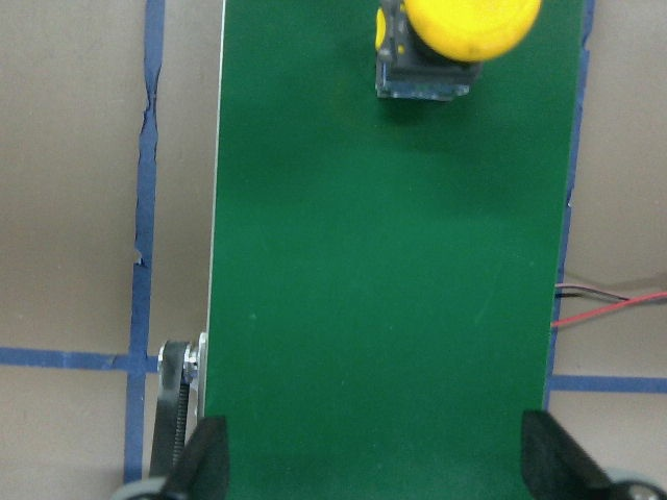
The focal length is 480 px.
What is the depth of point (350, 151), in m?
0.20
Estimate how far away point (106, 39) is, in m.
0.26
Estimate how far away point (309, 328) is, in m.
0.21
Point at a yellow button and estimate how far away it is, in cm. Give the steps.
Location: (464, 30)
Edge pixels: (415, 30), (528, 30)
Apparent span = 528 - 415 = 113 px
True span ~ 3.4 cm
Depth = focal length * true span / apparent span = 480 * 3.4 / 113 = 14.4 cm
